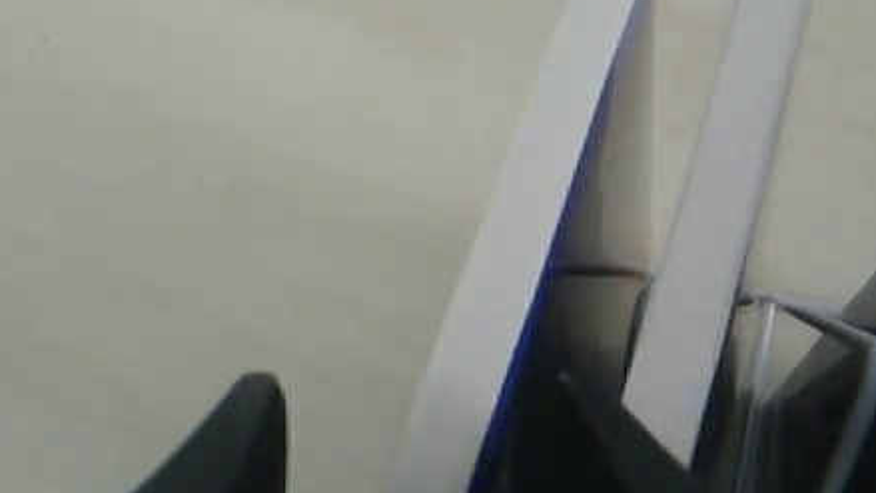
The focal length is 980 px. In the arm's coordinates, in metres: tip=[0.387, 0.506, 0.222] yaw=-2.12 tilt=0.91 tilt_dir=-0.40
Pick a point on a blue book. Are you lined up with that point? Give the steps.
Blue book: at (481, 304)
Going straight down, the gripper lands at: (435, 474)
Offset right in the picture ≈ 0.006 m
Offset up in the picture ≈ 0.025 m
Picture right, in the arm's axes = (cos(yaw), sin(yaw)) = (cos(-2.12), sin(-2.12)) = (-0.522, -0.853)
Picture up, in the arm's axes = (-sin(yaw), cos(yaw)) = (0.853, -0.522)
Move = offset right * picture right + offset up * picture up = 0.006 * (-0.522, -0.853) + 0.025 * (0.853, -0.522) = (0.018, -0.018) m
Target = tip + move = (0.387, 0.506) + (0.018, -0.018) = (0.405, 0.488) m
Length of the move = sqrt(0.018^2 + (-0.018)^2) = 0.025 m
Lined up (within 0.02 m)? 0.025 >= 0.02, so no
